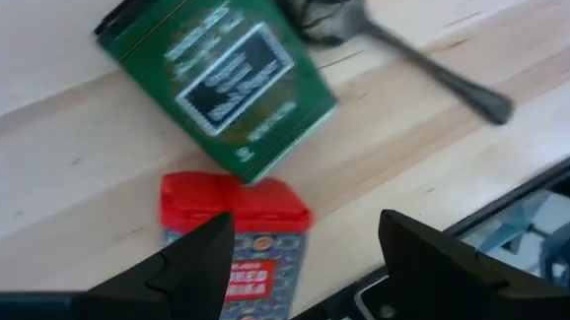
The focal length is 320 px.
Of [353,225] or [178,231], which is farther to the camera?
[353,225]

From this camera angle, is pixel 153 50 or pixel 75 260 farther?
pixel 75 260

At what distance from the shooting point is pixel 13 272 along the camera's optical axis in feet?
0.477

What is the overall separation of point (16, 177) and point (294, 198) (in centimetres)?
12.1

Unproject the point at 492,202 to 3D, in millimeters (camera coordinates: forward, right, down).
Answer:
(254, 165, 34)

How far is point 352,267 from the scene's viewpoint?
222 mm

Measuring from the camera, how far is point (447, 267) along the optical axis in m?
0.070

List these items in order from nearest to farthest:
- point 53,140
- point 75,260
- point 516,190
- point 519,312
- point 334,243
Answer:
point 519,312
point 53,140
point 75,260
point 334,243
point 516,190

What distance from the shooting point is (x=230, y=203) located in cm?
13.1

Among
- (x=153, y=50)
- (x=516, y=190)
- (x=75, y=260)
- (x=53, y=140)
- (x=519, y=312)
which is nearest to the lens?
(x=519, y=312)

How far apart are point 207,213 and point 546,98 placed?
256 millimetres

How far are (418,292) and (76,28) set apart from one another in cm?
15.1

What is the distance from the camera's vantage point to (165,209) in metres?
0.123

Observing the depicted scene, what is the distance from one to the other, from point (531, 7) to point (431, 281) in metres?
0.212

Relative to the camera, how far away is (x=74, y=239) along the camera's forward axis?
15.0 cm

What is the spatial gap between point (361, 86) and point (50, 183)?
0.524 ft

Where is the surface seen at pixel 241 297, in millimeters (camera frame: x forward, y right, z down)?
(141, -20, 62)

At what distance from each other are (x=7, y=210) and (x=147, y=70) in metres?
0.094

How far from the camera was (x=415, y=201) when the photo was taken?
22.2 cm

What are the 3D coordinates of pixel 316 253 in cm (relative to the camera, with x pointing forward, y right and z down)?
(20.6, 2.0, 6.1)

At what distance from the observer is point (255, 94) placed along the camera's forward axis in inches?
5.06

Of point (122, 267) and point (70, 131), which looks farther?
point (122, 267)

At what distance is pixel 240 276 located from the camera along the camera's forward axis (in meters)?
0.137
